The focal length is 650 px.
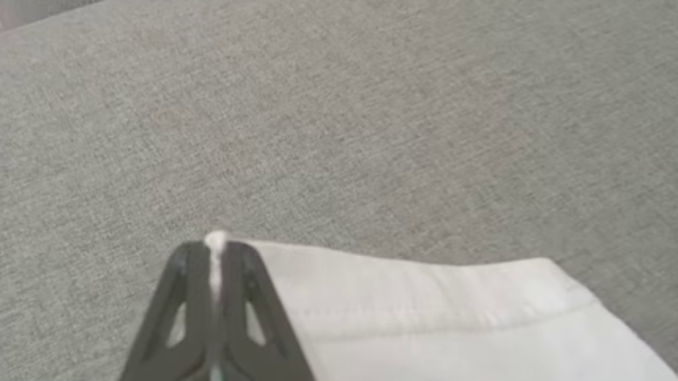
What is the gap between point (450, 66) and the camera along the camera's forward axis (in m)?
0.24

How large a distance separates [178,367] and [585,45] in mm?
218

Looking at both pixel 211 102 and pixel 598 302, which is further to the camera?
pixel 211 102

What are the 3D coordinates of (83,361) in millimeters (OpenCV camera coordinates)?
(-65, 44, 157)

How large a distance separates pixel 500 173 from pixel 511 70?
46 millimetres

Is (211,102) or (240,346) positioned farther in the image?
(211,102)

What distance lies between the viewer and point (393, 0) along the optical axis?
0.26 m

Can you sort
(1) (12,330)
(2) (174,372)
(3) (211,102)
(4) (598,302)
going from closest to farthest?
1. (2) (174,372)
2. (1) (12,330)
3. (4) (598,302)
4. (3) (211,102)

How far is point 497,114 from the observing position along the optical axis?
226 mm

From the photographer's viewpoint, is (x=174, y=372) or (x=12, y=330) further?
(x=12, y=330)

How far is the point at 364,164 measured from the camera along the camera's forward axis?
0.20 meters

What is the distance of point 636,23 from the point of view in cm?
26.3

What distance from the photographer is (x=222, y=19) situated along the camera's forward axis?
243 millimetres

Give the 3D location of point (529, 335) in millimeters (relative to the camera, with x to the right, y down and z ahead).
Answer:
(48, 38, 178)

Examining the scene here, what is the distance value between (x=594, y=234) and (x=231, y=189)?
10.7 centimetres

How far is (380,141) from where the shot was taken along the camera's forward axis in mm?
211

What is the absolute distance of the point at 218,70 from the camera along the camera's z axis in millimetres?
223

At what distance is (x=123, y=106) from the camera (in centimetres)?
20.8

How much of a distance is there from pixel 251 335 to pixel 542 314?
0.12 metres

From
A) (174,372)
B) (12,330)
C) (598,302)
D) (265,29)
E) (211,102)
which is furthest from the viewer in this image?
(265,29)

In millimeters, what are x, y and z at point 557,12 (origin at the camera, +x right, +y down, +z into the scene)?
(80, -66, 261)

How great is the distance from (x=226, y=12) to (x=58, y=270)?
0.12 metres

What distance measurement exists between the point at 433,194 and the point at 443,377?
0.193 feet
